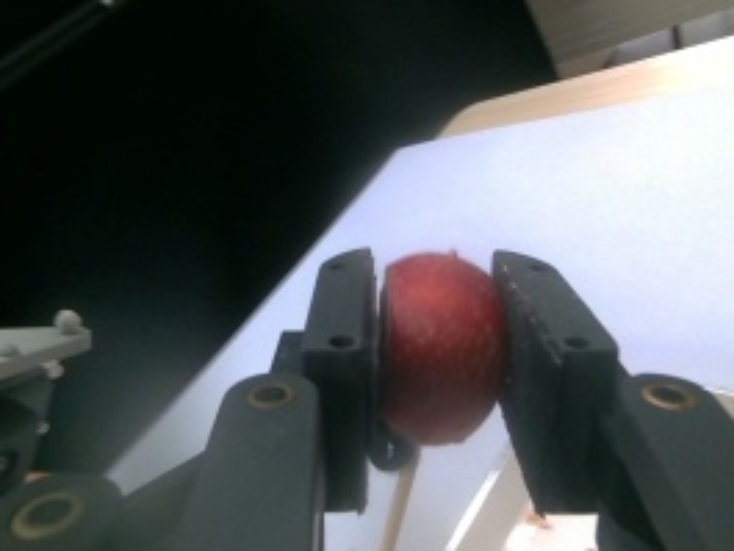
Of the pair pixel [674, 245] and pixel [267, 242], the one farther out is pixel [267, 242].
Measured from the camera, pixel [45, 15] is 95.8 cm away.
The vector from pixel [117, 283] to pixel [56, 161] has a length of 21.2 cm.
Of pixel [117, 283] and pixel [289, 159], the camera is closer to pixel [117, 283].
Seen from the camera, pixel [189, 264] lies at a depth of 103.5 cm.
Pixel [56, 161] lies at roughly 94.7 cm from the camera.
